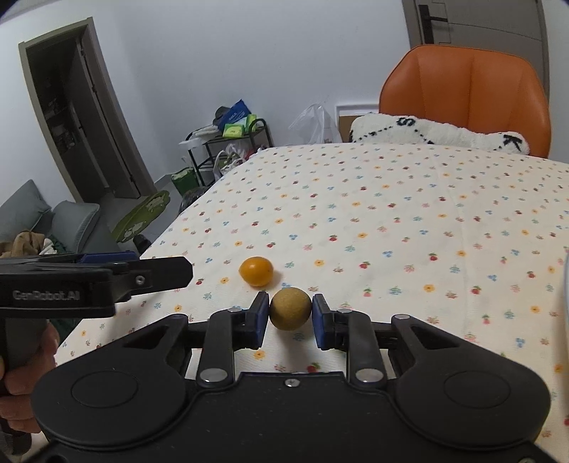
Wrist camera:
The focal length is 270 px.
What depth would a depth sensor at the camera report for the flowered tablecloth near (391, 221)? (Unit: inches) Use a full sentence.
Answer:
Relative to the camera, the flowered tablecloth sits at a depth of 9.1 in.
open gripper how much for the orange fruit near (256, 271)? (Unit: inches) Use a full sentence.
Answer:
The estimated width of the orange fruit near (256, 271) is 1.1 in.
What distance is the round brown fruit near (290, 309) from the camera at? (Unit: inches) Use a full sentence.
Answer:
Looking through the camera, the round brown fruit near (290, 309) is about 5.0 in away.
